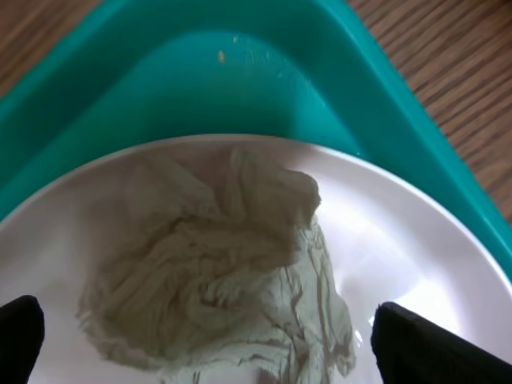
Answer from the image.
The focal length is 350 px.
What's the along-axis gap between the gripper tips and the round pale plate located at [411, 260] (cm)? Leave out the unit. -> 1.6
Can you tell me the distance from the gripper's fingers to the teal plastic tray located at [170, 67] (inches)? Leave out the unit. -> 3.0
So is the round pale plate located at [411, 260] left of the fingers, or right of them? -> right
